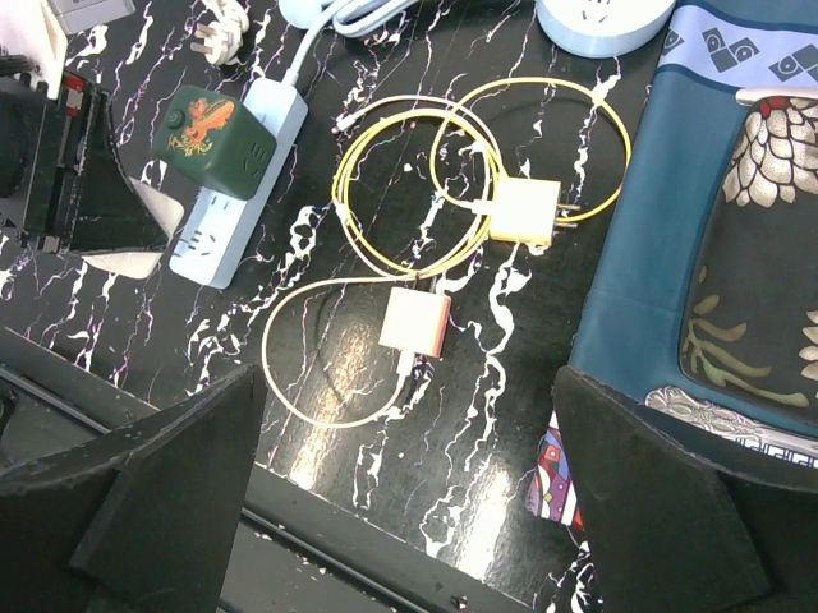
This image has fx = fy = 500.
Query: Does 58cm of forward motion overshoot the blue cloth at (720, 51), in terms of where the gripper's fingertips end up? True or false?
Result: true
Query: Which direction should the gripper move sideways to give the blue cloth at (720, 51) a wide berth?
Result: left
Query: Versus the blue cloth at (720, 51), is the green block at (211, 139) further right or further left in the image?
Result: left
